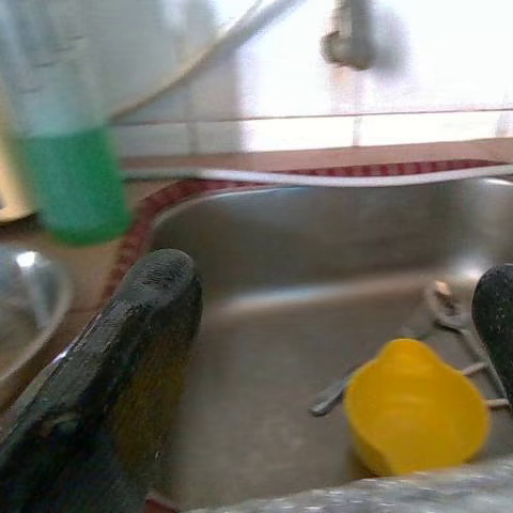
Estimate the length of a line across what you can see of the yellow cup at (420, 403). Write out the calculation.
Actual size ≈ 10.7 cm
Edge pixels: (346, 417), (480, 392)
Apparent size = sqrt((480 - 346)^2 + (417 - 392)^2) = 136 px
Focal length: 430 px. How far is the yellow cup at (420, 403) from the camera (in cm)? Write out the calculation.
Distance = focal length * actual size / apparent size = 430 * 10.7 / 136 = 33.8 cm
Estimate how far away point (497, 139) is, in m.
0.541
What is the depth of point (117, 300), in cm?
7.6
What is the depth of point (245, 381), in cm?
40.3
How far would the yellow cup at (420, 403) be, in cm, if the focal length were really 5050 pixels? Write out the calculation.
Distance = focal length * actual size / apparent size = 5050 * 10.7 / 136 = 397.3 cm
